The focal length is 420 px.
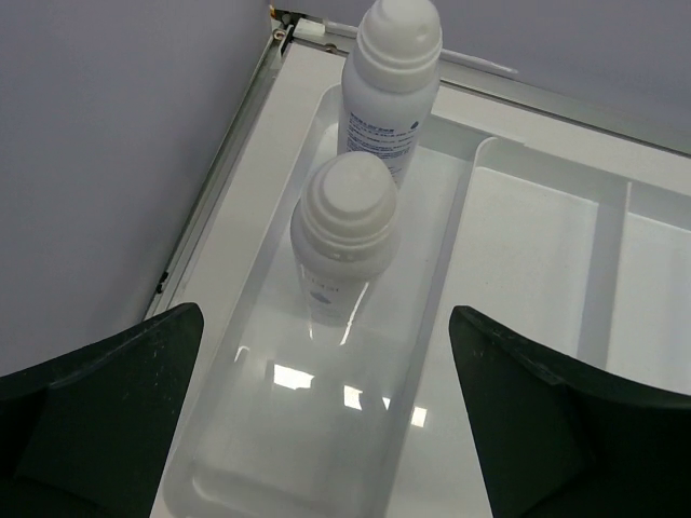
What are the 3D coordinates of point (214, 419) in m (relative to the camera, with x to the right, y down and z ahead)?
(-0.075, 0.091, 0.248)

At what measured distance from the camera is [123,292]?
25.7 centimetres

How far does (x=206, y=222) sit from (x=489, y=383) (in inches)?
9.36

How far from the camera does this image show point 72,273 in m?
0.21

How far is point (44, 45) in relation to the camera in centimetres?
15.5

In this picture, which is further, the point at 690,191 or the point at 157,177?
the point at 690,191

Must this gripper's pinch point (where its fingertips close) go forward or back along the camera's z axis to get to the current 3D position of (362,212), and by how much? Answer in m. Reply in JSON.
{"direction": "back", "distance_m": 0.020}

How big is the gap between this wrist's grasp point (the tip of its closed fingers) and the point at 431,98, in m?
0.10

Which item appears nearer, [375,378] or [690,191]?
[375,378]

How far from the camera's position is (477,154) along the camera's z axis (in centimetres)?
27.2

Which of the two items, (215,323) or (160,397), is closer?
(160,397)

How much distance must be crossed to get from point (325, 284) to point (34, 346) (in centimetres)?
14.5

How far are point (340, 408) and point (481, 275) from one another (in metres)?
0.12

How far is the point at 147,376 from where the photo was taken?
109 mm

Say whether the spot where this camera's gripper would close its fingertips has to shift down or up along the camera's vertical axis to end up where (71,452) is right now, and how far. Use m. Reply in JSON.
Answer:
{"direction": "down", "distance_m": 0.018}

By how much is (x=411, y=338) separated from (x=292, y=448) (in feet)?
0.32

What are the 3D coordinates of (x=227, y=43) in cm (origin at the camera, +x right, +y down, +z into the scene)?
(-7.9, -15.5, 29.2)

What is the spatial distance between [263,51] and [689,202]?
1.097 feet

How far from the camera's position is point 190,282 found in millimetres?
273

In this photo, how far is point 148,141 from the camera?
237 mm

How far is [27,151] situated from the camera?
0.16 m

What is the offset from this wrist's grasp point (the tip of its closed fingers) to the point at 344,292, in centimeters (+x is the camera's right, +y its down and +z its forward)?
(0.7, -0.6, 2.7)

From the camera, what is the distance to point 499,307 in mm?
272

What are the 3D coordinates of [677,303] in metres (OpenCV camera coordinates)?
(0.224, 0.025, 0.278)

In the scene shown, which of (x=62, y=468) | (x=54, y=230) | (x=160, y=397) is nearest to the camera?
(x=62, y=468)

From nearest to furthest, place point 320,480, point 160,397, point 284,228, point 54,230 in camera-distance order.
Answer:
1. point 160,397
2. point 54,230
3. point 320,480
4. point 284,228

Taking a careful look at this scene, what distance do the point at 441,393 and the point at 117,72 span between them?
243mm
